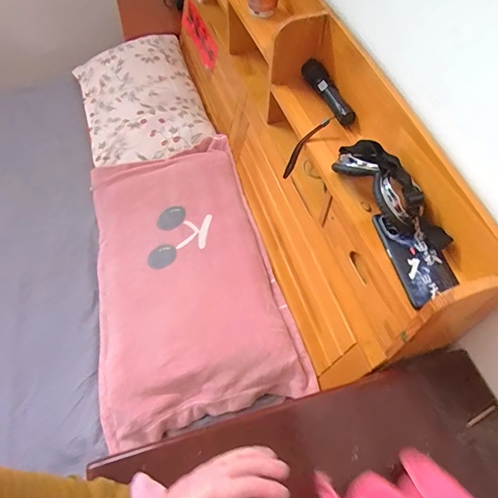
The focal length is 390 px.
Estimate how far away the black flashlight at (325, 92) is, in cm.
76.4
